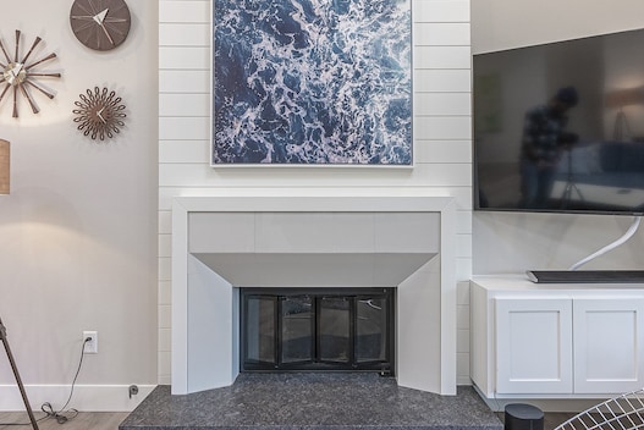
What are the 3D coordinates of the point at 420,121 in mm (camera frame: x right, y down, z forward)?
(516, -486, 2444)

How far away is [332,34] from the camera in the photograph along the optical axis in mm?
2396

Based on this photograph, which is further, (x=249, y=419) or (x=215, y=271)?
(x=215, y=271)

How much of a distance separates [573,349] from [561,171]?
2.75 feet

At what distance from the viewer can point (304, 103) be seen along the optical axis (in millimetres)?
2396

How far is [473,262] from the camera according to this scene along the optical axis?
8.34 ft

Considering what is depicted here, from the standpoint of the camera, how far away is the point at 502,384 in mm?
2131

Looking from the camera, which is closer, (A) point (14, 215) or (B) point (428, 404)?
(B) point (428, 404)

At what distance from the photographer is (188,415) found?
6.85 ft

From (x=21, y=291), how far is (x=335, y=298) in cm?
169

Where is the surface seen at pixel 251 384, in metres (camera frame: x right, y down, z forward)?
(-0.36, 0.87, 2.42)

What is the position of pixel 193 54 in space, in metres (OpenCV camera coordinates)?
(-0.66, -0.83, 2.45)

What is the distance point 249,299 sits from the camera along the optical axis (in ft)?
8.46

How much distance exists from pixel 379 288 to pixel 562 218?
42.0 inches

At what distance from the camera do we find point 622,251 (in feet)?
8.19

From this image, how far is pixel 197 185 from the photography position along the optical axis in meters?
2.45

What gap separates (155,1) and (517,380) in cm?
265

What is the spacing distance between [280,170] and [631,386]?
1936 millimetres

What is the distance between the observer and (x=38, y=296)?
2.57 meters

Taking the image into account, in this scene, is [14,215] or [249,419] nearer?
[249,419]

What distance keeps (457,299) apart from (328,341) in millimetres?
729
